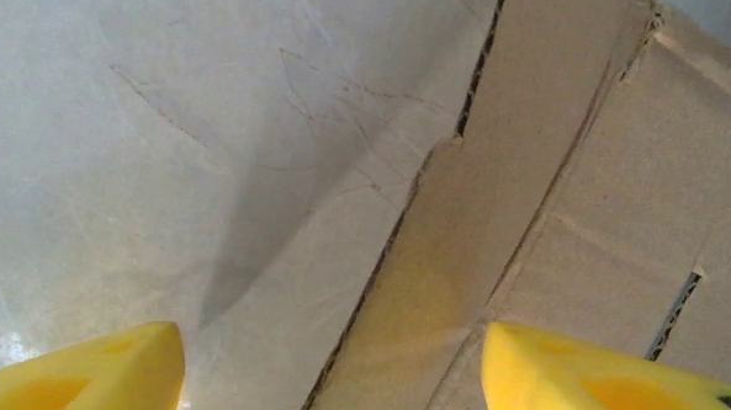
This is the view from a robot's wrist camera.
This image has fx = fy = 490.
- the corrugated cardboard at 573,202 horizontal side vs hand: right
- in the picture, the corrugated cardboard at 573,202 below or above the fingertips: above
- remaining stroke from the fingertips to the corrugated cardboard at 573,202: 31 mm
